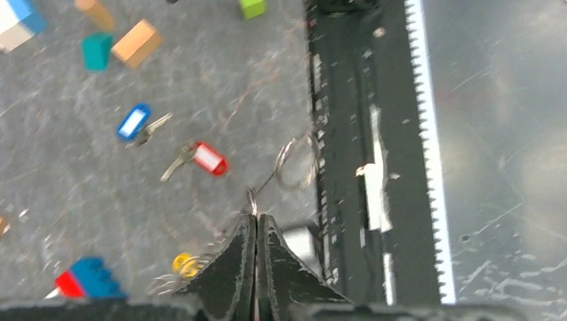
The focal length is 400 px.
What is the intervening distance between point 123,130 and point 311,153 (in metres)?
0.215

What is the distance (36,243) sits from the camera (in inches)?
16.80

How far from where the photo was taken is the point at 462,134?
1.467ft

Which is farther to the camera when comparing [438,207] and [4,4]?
[4,4]

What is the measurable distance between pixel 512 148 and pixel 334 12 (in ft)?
0.817

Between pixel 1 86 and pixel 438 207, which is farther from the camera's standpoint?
pixel 1 86

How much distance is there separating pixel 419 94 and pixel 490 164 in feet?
0.346

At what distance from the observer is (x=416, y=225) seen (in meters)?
0.425

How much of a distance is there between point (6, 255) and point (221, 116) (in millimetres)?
284

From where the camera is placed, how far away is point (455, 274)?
1.357 feet

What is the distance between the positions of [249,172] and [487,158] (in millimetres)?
256

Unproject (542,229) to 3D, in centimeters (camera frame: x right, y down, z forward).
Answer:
(26.5, 7.1, 42.2)

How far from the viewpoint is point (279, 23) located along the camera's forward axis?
1.584 ft

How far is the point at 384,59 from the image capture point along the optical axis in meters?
0.468

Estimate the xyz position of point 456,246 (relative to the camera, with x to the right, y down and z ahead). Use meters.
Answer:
(0.178, 0.088, 0.420)

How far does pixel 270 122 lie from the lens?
0.455m

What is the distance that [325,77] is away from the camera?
1.527ft

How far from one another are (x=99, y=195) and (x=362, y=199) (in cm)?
29.0

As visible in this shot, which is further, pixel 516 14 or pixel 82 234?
pixel 516 14

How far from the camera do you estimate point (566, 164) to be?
0.438m

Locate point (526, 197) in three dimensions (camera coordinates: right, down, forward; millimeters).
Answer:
(253, 39, 430)
